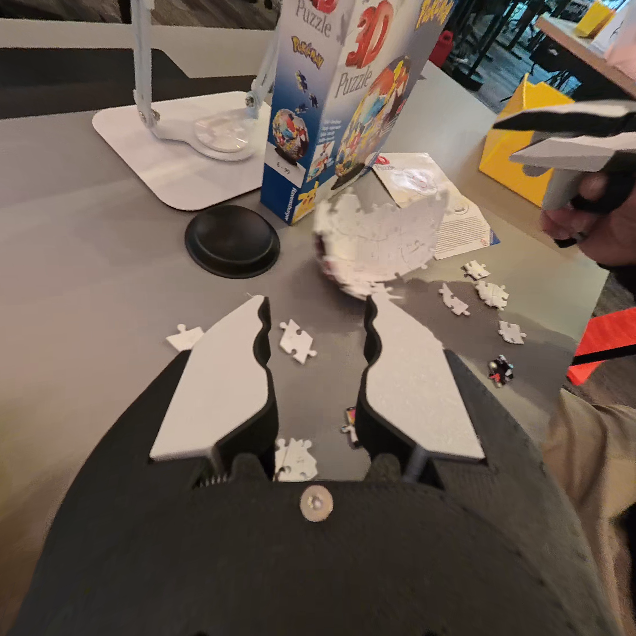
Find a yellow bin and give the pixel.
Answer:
(511, 148)

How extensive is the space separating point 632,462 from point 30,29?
84.5 cm

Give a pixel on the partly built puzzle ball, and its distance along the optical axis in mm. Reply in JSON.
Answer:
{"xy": [375, 244], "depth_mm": 285}

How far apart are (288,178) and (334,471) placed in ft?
0.858

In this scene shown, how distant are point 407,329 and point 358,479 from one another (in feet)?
0.521

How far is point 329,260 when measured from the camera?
0.259 metres

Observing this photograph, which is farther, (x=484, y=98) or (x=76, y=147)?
(x=484, y=98)

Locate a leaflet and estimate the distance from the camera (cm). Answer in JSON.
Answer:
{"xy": [457, 220], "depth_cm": 40.3}

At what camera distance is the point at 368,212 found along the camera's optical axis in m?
0.355

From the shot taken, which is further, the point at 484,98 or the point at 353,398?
the point at 484,98

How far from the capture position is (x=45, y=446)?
0.531 ft

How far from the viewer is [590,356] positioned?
832mm

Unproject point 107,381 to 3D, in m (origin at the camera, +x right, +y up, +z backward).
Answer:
(-0.147, -0.044, -0.186)

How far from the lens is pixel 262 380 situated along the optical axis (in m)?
0.079

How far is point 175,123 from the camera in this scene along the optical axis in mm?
310

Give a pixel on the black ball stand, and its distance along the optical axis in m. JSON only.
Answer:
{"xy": [232, 240], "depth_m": 0.255}

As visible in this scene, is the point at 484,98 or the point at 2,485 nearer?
the point at 2,485

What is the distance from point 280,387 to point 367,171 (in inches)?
13.18

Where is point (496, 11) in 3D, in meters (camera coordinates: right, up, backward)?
(2.158, 3.711, -3.234)

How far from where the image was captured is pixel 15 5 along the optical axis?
1269 millimetres

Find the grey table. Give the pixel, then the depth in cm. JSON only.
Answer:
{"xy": [69, 275], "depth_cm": 21.0}

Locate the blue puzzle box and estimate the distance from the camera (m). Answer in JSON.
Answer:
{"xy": [330, 137], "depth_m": 0.237}

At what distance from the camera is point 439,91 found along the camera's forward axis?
63.2 centimetres
